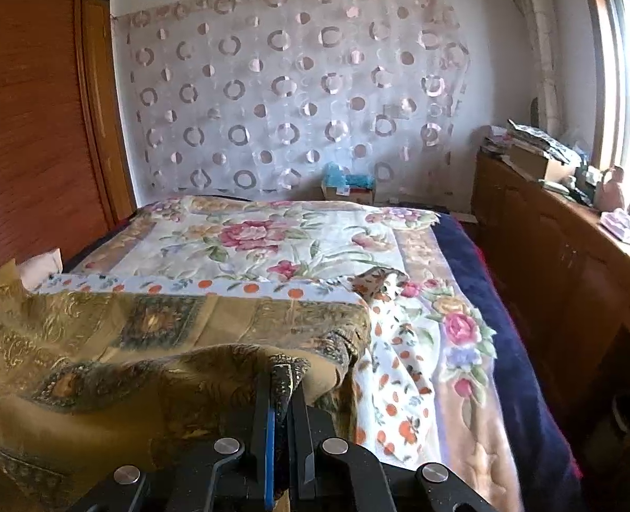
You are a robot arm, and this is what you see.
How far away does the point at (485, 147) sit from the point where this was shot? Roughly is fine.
6 feet

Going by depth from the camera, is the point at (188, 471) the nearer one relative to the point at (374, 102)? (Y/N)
Y

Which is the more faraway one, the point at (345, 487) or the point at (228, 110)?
the point at (228, 110)

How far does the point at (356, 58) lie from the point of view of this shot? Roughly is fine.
6 feet

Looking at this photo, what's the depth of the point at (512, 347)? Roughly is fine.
2 feet

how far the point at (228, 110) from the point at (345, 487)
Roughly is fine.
7 feet

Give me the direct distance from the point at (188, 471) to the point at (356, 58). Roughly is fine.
7 feet

